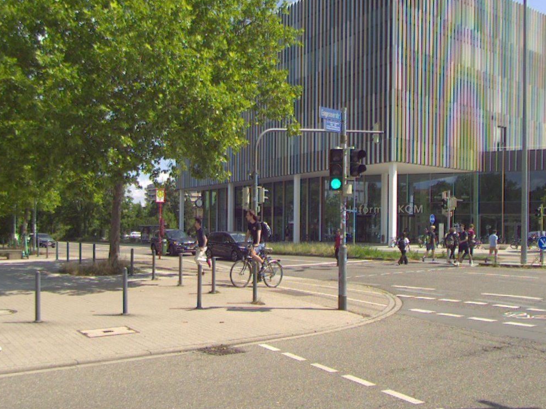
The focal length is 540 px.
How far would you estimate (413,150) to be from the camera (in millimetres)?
56249

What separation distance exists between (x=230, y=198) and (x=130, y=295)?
66.1m

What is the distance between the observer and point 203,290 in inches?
486

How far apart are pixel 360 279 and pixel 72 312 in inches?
418

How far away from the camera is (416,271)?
1981 cm

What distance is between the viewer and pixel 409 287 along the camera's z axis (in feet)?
49.9

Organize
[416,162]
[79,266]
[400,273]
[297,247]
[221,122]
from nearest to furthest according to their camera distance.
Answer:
[221,122]
[79,266]
[400,273]
[297,247]
[416,162]

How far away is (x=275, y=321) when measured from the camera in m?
9.38

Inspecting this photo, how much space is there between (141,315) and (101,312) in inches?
29.0

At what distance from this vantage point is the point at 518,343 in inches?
303

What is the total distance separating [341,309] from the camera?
10657mm

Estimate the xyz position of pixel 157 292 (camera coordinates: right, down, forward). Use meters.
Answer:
(-2.59, 1.91, 12.00)

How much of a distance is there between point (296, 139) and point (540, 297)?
53.3 m

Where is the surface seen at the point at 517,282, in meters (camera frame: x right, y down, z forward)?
(7.01, 2.18, 16.27)

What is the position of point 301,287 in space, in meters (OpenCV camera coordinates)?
(0.73, 2.07, 14.15)

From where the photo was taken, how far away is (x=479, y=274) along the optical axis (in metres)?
18.7

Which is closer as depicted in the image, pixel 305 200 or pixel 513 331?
pixel 513 331

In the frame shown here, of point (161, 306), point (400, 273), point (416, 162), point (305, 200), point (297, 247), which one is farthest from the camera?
point (305, 200)

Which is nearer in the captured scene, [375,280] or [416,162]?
[375,280]

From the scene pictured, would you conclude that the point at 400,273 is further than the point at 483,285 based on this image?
Yes

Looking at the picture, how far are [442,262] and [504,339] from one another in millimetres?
16499

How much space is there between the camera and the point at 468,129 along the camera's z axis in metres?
62.4

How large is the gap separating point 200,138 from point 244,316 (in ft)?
21.3
